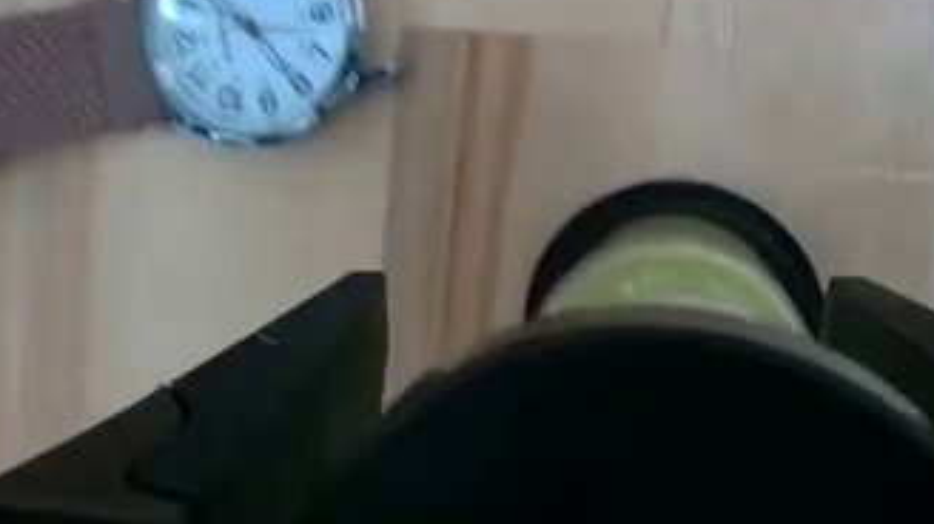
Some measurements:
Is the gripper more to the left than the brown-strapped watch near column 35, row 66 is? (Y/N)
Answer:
N
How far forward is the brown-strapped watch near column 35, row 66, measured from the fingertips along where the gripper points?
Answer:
5.3 centimeters
